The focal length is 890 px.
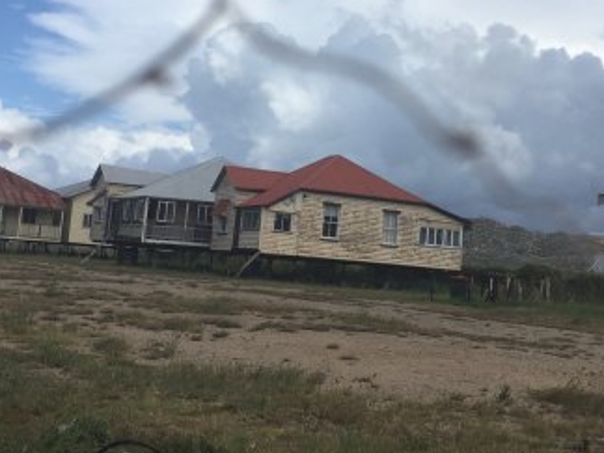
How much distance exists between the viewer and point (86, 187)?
71.7 m

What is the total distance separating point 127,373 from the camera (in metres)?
10.9

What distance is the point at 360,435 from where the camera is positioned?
25.3 ft

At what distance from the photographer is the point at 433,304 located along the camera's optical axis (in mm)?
32932

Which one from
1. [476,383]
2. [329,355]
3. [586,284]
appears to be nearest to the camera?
[476,383]

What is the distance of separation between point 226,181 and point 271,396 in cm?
4246

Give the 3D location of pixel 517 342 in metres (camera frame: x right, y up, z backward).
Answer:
(4.84, -2.60, -19.63)

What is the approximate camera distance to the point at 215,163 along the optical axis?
59.5 metres

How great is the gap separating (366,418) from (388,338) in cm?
962

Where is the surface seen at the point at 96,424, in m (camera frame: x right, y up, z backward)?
(-1.65, -1.59, -7.23)

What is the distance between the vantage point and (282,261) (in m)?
48.7

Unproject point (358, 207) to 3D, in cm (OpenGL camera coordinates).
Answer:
(297, 97, -4605)

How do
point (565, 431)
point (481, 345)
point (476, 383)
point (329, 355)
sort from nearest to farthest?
point (565, 431)
point (476, 383)
point (329, 355)
point (481, 345)

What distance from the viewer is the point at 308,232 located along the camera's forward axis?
149 feet

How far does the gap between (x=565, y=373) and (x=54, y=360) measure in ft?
25.6

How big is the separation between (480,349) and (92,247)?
54.9 m

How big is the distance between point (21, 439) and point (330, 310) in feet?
60.1

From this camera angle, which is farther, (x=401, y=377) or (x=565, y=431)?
(x=401, y=377)

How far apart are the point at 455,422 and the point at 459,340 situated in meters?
10.3

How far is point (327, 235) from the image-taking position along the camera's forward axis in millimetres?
45725

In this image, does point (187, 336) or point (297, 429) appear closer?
point (297, 429)

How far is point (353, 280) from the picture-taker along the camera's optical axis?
47.0 meters

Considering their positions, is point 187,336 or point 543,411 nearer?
point 543,411
